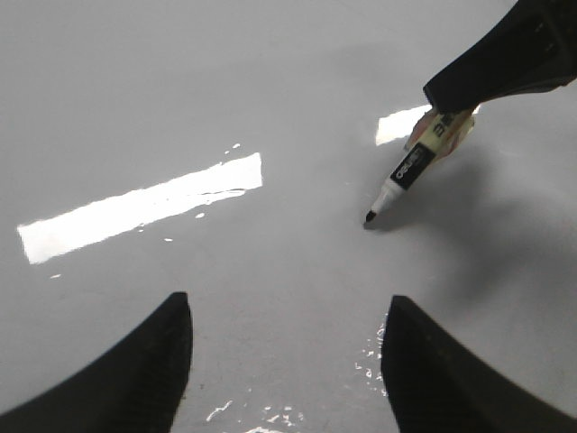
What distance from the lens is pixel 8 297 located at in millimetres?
203

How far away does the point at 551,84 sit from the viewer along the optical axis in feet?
0.756

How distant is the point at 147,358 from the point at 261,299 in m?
0.161

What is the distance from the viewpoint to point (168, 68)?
302mm

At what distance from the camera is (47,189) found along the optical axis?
0.233m

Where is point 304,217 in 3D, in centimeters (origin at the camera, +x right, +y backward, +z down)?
(1.0, -27.7, 1.2)

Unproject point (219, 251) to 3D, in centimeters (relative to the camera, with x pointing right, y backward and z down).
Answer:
(-3.8, -24.6, 2.9)

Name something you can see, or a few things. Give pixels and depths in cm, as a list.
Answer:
- marker (407, 170): 27.8 cm

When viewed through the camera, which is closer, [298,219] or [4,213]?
[4,213]

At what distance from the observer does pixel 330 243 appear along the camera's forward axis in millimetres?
275

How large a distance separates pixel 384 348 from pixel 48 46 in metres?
0.276

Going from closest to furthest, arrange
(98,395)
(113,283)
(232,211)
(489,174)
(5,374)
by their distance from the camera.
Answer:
1. (98,395)
2. (5,374)
3. (113,283)
4. (232,211)
5. (489,174)

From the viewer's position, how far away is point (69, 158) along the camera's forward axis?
0.245m

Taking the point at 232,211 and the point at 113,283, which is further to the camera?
the point at 232,211

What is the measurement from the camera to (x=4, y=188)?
0.226 meters

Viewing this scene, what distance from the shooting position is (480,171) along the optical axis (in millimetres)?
362

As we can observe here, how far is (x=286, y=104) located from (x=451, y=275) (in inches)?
6.48

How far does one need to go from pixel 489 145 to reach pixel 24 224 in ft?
1.136
